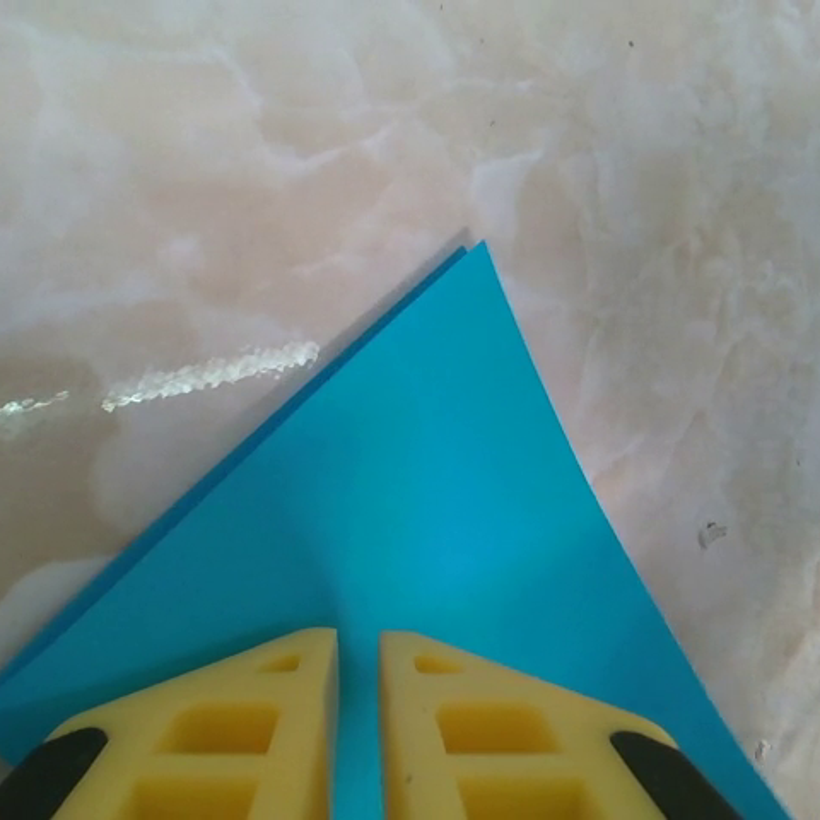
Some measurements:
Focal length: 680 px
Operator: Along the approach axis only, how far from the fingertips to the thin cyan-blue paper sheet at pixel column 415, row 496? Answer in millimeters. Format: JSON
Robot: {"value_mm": 18}
